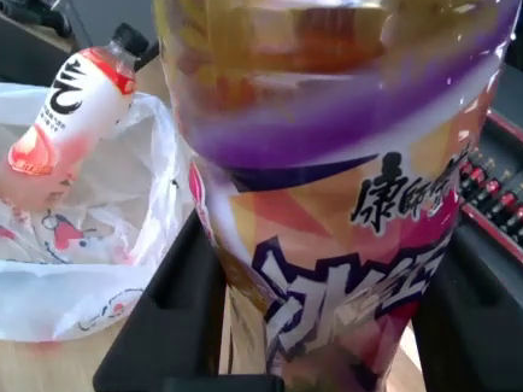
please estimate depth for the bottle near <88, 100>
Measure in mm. 351 mm.
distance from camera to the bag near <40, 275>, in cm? 30.7 cm.
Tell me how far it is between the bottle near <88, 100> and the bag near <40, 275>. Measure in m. 0.156 m.
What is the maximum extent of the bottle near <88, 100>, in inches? 8.2 in.
